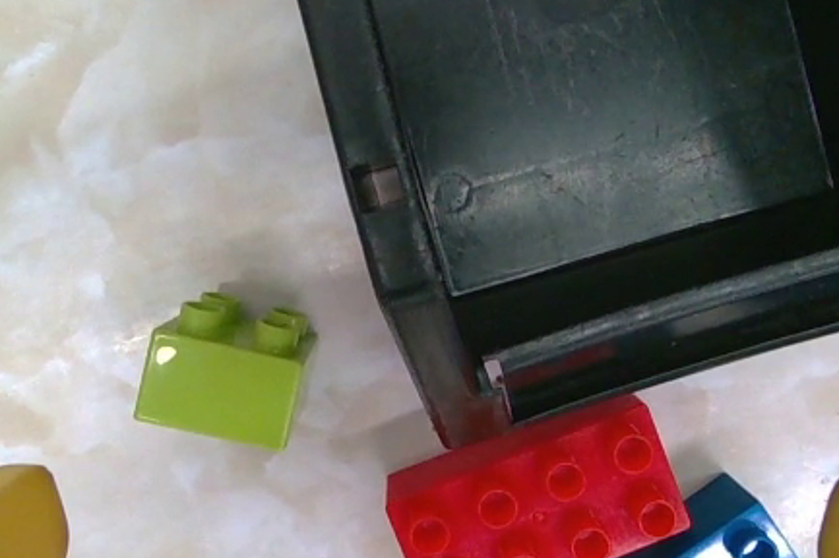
* **Euclidean distance the lime brick @ 223,371 to the red lego @ 498,518:** 6.9 cm
* **the lime brick @ 223,371 width:** 3.1 cm
* **the red lego @ 498,518 camera range:** 17.0 cm
